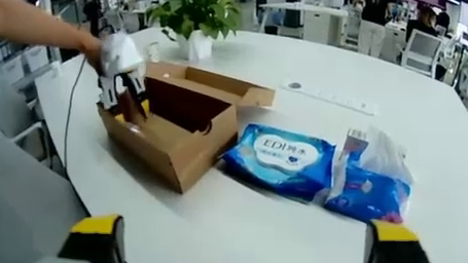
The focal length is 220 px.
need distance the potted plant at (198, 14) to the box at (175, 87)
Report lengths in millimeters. Roughly 422 millimeters
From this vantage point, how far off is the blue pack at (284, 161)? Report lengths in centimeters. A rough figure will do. Roughly 33 centimeters
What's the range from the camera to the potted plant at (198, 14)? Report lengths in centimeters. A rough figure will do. Roughly 73 centimeters
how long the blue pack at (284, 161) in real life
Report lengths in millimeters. Roughly 168 millimeters
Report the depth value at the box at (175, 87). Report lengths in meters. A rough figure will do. Roughly 0.45 meters
